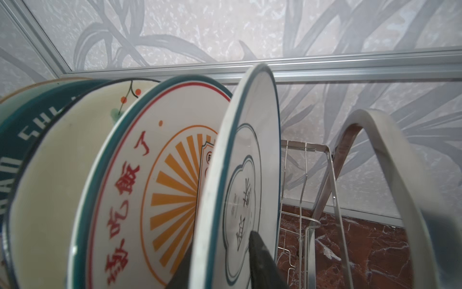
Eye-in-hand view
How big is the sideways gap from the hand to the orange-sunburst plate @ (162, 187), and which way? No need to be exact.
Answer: Left 4cm
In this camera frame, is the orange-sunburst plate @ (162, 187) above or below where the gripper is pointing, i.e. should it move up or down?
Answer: Up
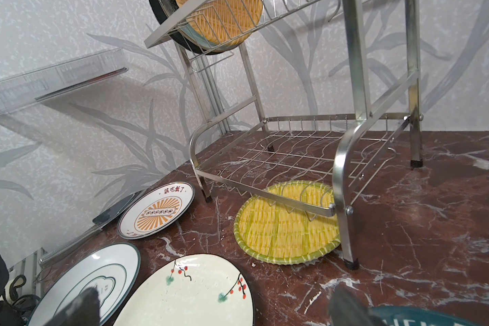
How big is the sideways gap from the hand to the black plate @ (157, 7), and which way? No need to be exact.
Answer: Left 8cm
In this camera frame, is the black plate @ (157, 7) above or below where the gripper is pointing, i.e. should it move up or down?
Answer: Up
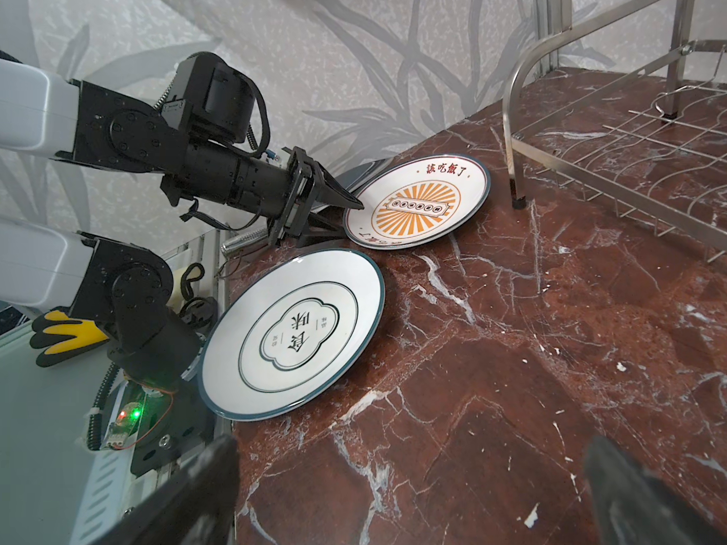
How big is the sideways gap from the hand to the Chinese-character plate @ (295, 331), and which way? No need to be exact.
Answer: Left 12cm
